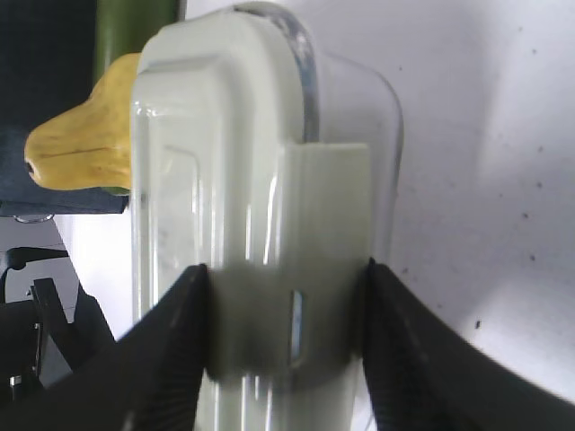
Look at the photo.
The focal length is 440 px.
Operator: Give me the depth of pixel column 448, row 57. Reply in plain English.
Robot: I'd say 128 mm.
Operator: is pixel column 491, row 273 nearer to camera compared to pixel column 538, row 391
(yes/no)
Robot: no
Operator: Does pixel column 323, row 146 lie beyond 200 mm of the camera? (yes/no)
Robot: no
